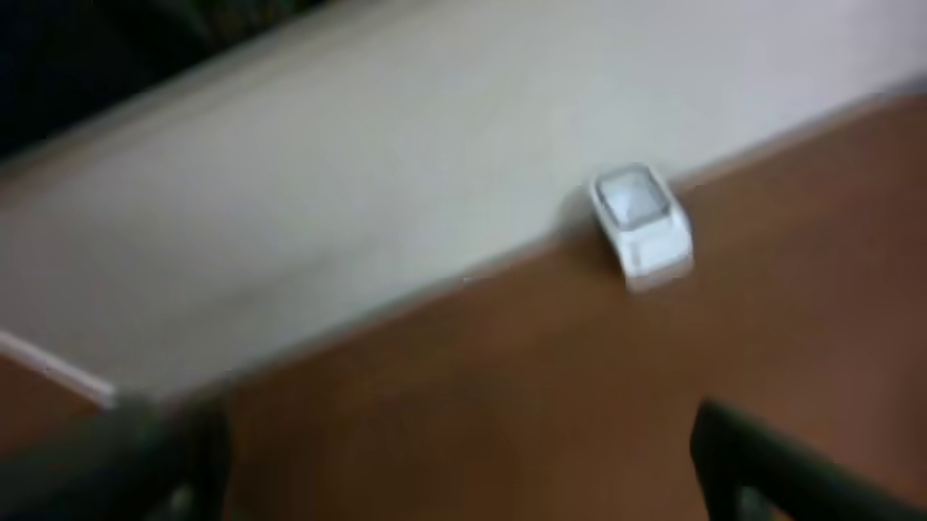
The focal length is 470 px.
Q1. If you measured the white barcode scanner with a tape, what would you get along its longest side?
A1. 15.7 centimeters

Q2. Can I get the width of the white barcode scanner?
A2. 9.2 centimeters

